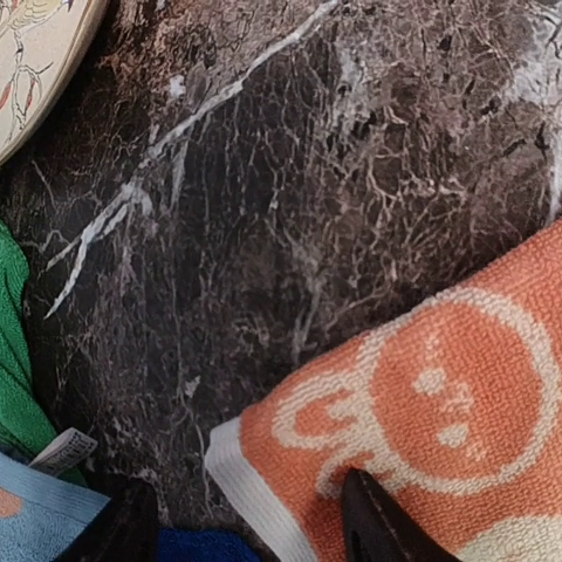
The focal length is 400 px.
Check the distance from my fingertips to the white label @ x=72, y=445.
Answer:
roughly 8.7 cm
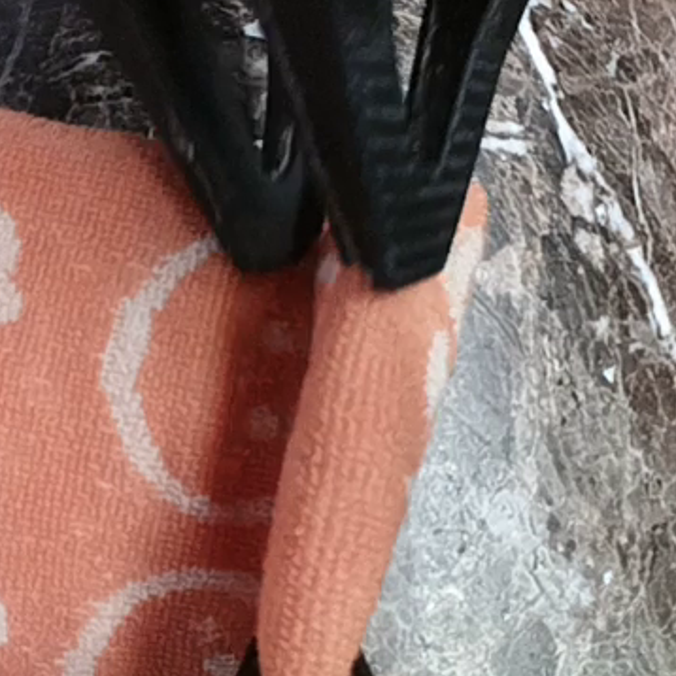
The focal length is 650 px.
Check the distance from my fingertips to the cloth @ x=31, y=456.
Answer:
roughly 5.3 cm
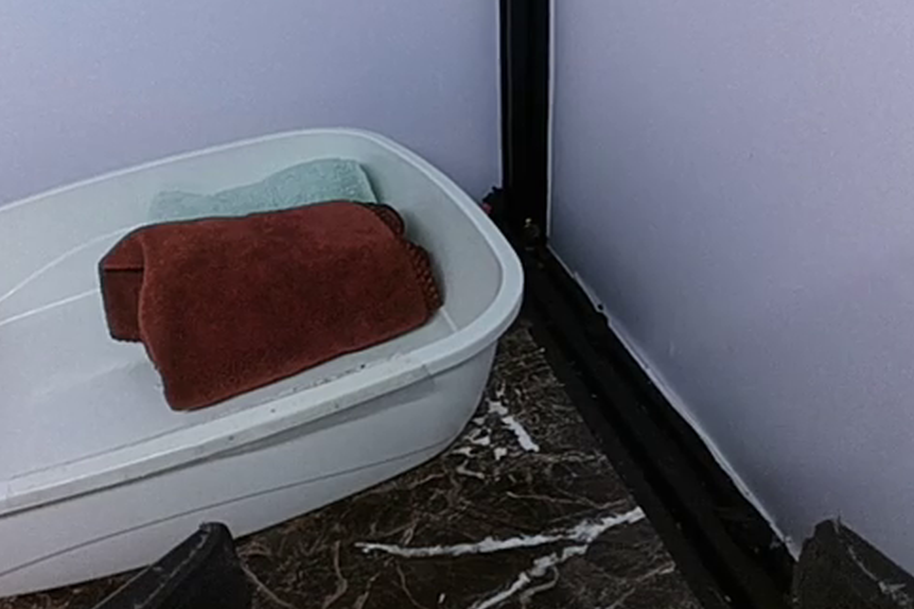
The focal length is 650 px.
Check the distance from my fingertips to the light blue towel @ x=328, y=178.
Answer:
roughly 33.8 cm
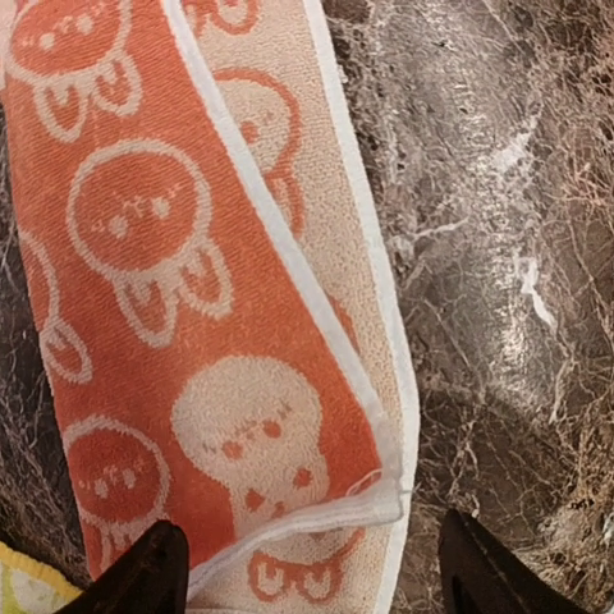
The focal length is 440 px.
Check the distance from my fingertips to the towel @ x=219, y=409.
Answer:
roughly 6.0 cm
